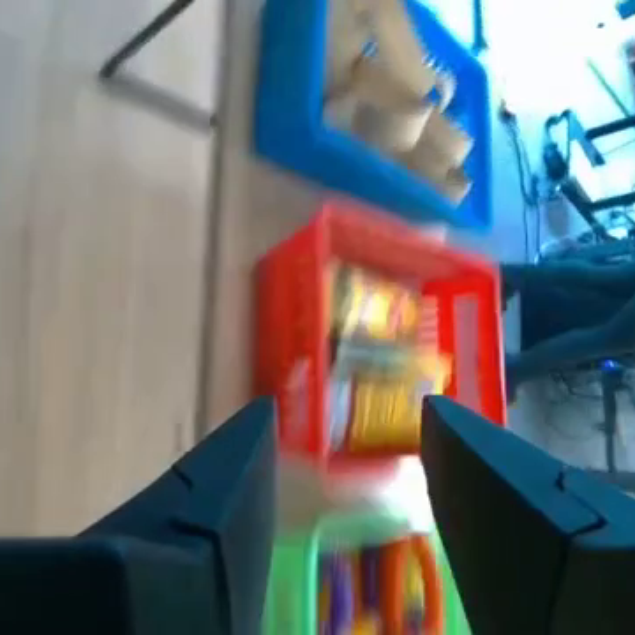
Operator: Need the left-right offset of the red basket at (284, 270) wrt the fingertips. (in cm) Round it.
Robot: left by 2 cm
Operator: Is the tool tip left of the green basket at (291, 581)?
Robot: nope
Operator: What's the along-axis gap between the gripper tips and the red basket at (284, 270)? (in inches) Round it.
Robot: approx. 6 in
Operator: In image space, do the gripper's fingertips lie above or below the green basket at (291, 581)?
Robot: above
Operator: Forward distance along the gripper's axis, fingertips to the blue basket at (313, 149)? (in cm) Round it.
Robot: approx. 20 cm
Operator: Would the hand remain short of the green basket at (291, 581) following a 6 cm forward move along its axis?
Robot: yep
